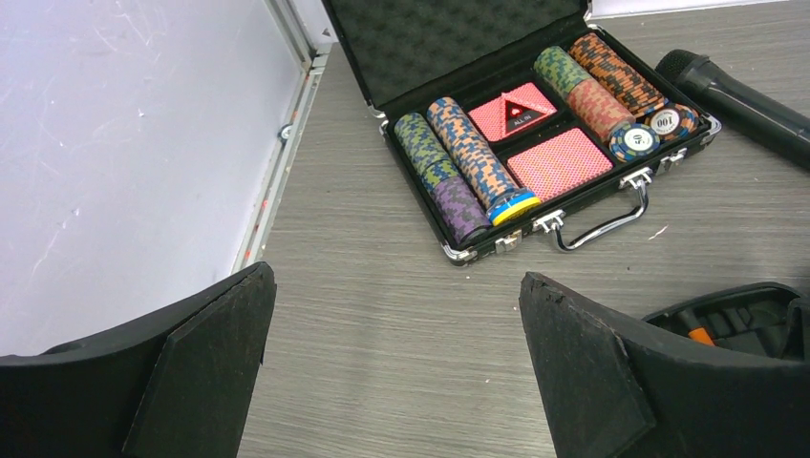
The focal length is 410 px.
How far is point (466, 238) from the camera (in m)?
0.398
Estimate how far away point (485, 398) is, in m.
0.365
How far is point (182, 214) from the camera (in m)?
0.462
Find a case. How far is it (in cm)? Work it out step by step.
Position in the image: (451, 48)
Edge pixels: (393, 152), (619, 42)
Size in the image = √((619 − 393)² + (152 − 42)²) = 251 px
Actual size ≈ 29.4 cm
Depth = focal length × actual size / size in the image = 410 × 29.4 / 251 = 48.0 cm
